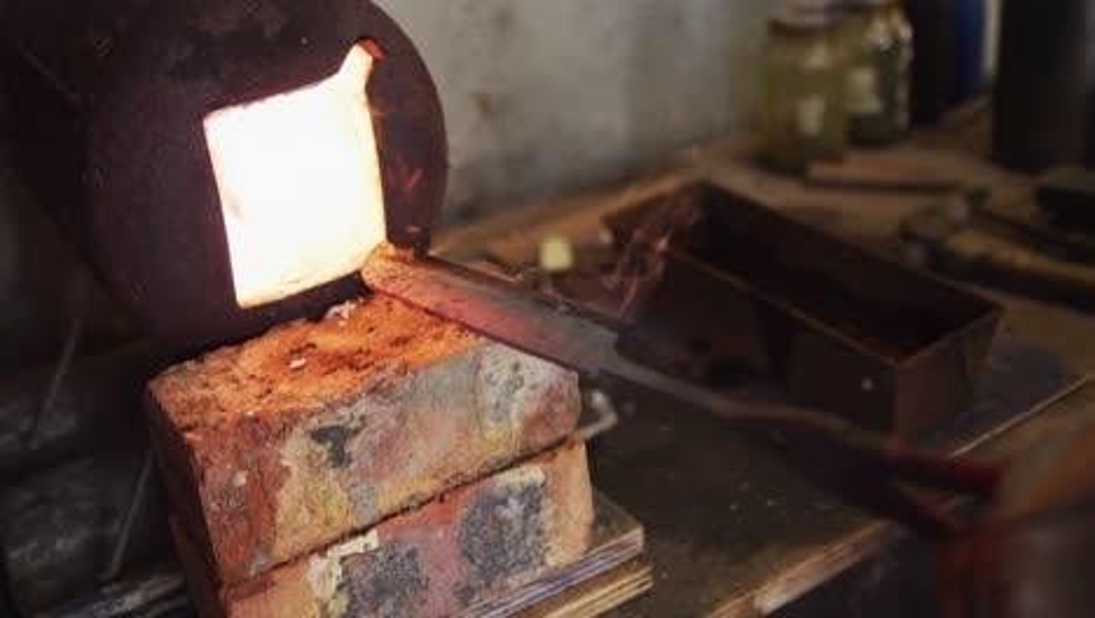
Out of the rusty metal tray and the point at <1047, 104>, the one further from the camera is the point at <1047, 104>.
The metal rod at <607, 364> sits 102.6cm from the camera.
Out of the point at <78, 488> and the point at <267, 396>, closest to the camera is the point at <267, 396>.
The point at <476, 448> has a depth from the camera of 107.7cm.
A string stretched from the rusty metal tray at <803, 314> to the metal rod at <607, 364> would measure 29.0cm.
